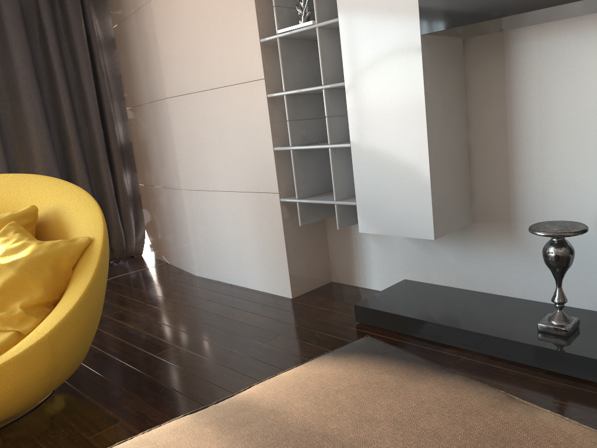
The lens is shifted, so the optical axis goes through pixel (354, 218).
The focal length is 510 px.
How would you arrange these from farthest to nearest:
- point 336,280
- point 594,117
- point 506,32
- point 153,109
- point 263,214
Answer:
1. point 153,109
2. point 336,280
3. point 263,214
4. point 506,32
5. point 594,117

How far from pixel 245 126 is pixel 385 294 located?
1402mm

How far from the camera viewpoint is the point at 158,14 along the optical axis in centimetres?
369

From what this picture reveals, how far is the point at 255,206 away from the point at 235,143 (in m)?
0.43

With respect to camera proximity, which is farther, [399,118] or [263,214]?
[263,214]

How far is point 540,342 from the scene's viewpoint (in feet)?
7.16

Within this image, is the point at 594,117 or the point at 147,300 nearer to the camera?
the point at 594,117

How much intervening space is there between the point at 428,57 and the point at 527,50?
47 centimetres

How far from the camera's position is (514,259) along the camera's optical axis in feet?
8.77

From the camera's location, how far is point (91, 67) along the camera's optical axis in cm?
433

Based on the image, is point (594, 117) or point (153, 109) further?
point (153, 109)

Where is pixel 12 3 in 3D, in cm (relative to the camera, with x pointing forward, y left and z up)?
(385, 257, 161)

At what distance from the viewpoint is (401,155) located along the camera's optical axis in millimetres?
2534

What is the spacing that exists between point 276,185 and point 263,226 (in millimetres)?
329

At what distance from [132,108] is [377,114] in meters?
2.89

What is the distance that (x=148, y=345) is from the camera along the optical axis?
284cm

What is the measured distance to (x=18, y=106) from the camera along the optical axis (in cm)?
398

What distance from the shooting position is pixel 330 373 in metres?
1.45

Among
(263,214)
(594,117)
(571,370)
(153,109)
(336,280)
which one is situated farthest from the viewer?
(153,109)

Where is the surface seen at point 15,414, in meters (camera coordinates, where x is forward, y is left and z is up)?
(2.04, 1.35, -0.78)

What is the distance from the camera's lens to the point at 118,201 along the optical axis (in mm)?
4679

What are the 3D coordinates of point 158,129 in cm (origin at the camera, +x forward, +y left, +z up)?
(411, 157, 72)

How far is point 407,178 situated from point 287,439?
63.9 inches
